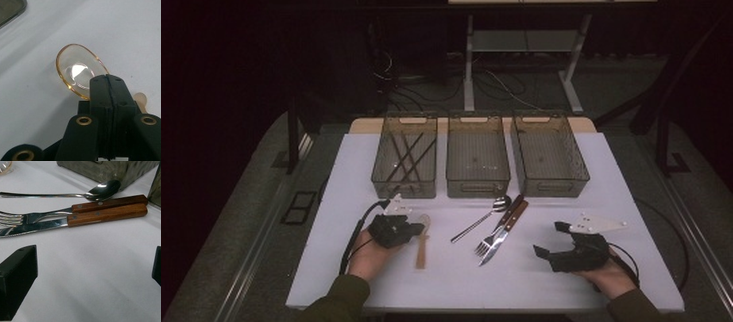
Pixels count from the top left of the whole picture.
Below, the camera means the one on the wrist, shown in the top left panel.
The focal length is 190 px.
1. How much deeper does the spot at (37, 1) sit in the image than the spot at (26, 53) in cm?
about 2.2 cm
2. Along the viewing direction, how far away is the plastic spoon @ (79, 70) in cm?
about 10.7 cm
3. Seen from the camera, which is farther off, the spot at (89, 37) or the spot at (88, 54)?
the spot at (89, 37)
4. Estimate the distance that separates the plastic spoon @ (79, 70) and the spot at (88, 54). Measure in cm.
about 1.4 cm
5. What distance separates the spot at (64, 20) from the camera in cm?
about 14.7 cm
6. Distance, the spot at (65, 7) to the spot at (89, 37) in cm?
about 3.6 cm
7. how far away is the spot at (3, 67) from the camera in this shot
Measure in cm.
about 12.7 cm
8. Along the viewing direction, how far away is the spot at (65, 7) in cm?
about 15.3 cm
